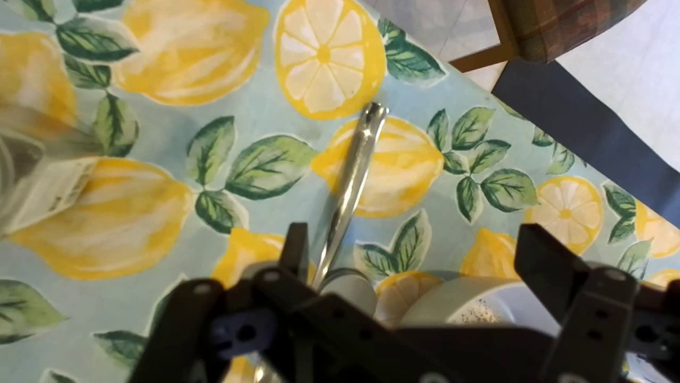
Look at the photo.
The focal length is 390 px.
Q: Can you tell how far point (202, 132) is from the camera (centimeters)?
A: 22.4 centimeters
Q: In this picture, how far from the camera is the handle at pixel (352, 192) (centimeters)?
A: 25.5 centimeters
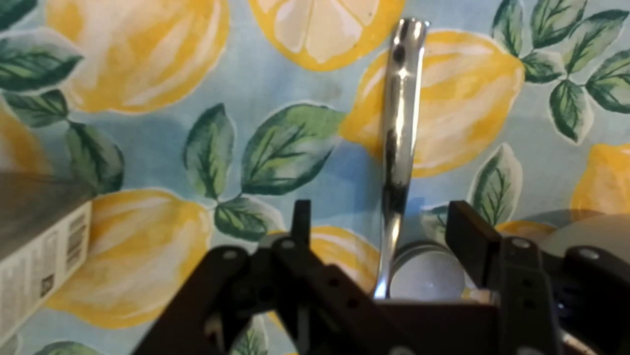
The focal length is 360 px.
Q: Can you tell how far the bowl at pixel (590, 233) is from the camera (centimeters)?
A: 17.0 centimeters
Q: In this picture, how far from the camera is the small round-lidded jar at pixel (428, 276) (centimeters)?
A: 19.0 centimeters
